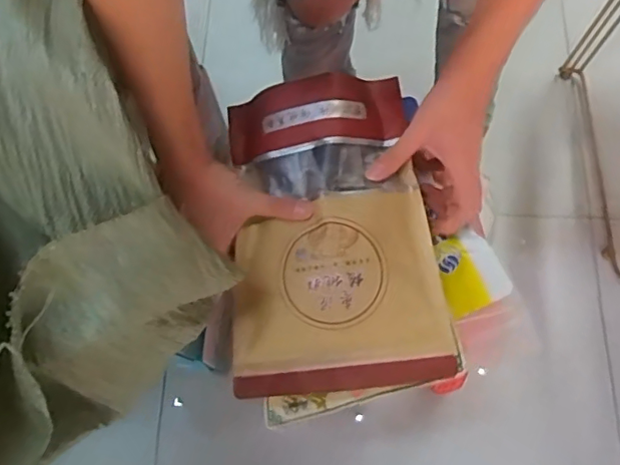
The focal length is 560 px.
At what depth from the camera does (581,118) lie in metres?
1.134

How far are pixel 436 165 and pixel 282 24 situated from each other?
0.306 m

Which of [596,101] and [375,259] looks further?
[596,101]

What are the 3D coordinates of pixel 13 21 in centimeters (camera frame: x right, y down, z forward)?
(-19.4, -13.8, 36.7)

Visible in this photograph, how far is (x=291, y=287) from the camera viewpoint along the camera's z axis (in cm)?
50.2

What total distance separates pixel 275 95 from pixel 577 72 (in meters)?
0.854

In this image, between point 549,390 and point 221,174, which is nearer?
point 221,174

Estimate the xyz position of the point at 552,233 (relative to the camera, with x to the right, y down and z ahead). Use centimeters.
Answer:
(46.3, 0.1, 106.9)

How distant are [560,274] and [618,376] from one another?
20.0 centimetres

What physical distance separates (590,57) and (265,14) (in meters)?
0.703

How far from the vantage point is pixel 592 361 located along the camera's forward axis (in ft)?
3.255

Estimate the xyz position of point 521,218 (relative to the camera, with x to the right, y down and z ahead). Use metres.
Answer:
(0.428, -0.027, 1.132)

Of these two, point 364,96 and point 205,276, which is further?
point 364,96

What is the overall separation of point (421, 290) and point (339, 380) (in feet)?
0.353

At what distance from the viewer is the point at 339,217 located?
51.0 cm

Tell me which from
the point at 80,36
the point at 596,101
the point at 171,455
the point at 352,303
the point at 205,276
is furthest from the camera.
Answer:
the point at 596,101

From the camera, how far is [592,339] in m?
0.998

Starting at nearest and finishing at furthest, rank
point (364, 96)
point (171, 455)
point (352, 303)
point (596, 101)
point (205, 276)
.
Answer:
point (205, 276) < point (352, 303) < point (364, 96) < point (171, 455) < point (596, 101)

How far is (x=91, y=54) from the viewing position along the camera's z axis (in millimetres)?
373

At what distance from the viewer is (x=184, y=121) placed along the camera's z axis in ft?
1.555

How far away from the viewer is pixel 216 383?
98.6 centimetres

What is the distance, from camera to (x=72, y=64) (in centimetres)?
36.7

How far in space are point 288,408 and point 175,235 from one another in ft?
0.841
